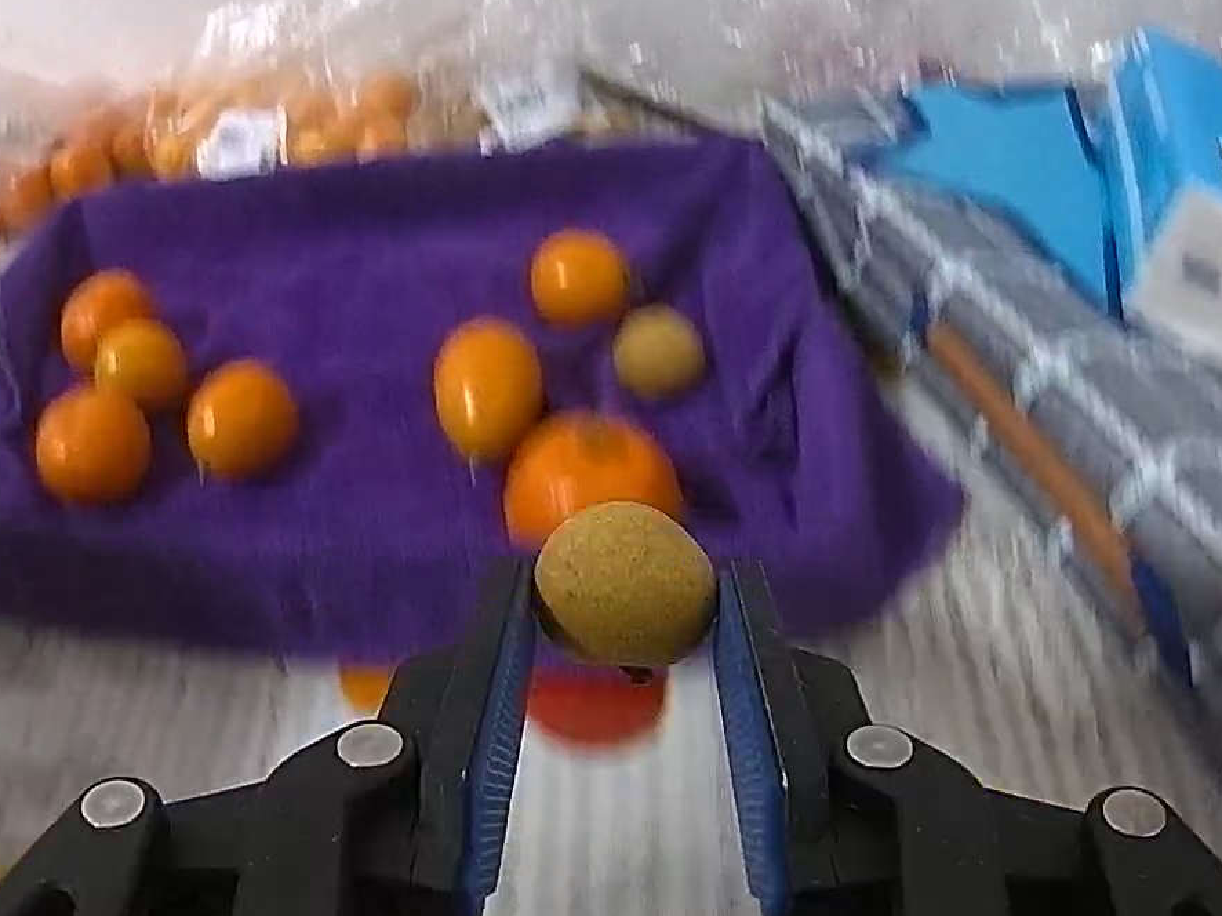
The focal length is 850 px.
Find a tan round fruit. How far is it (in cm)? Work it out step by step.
Pixel: (626, 585)
Edges: (534, 584), (715, 584)
Apparent size = 715 − 534 = 181 px
Real size ≈ 2.4 cm
Distance = focal length × real size ÷ apparent size = 850 × 2.4 ÷ 181 = 11.3 cm
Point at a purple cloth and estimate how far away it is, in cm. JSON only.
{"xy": [335, 273], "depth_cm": 33.5}
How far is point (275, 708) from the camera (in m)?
0.192
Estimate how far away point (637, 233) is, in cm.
32.2
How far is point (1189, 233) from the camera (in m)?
0.220
